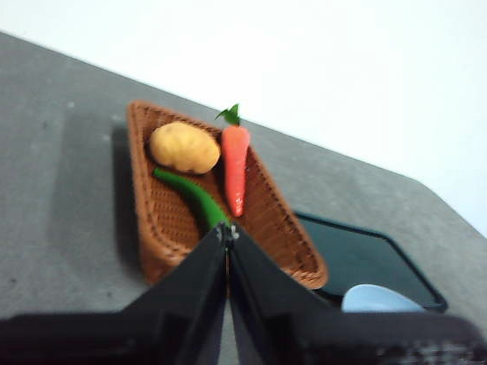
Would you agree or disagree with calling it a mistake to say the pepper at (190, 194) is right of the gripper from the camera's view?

Agree.

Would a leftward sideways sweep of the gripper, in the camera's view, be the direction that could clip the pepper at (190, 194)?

Yes.

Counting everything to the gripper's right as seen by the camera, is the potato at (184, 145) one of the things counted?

No.

